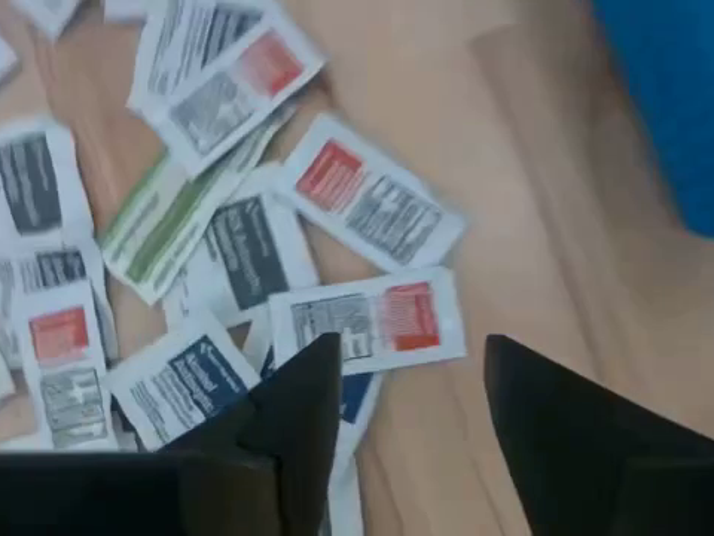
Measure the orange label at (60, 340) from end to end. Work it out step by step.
True span ~ 1.7 cm
Endpoints: (55, 313), (64, 358)
Span in the image = sqrt((64 - 55)**2 + (358 - 313)**2) = 46 px
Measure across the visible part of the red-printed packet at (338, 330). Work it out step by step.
True span ~ 6.3 cm
Endpoints: (273, 342), (458, 310)
Span in the image = sqrt((458 - 273)**2 + (342 - 310)**2) = 188 px
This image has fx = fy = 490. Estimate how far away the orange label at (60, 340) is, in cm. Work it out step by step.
Depth = focal length * true span / span in the image = 490 * 1.7 / 46 = 18.1 cm
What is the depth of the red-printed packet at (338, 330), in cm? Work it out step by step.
Depth = focal length * true span / span in the image = 490 * 6.3 / 188 = 16.4 cm
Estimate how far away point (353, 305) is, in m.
0.163
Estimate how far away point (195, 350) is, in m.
0.166
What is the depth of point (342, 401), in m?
0.160
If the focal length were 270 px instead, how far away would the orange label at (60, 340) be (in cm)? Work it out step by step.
Depth = focal length * true span / span in the image = 270 * 1.7 / 46 = 10.0 cm
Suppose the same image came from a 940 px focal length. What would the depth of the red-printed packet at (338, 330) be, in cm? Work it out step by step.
Depth = focal length * true span / span in the image = 940 * 6.3 / 188 = 31.5 cm
